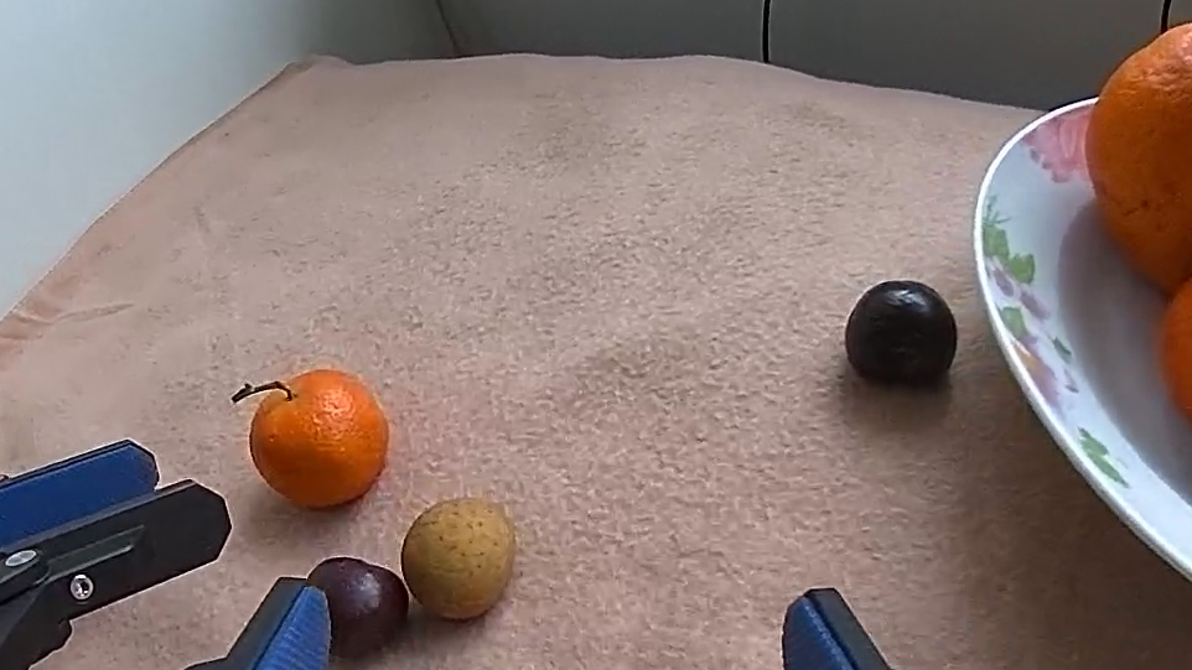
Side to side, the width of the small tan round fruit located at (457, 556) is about 0.024 metres.
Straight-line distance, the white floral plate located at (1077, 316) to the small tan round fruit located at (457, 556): 0.155 metres.
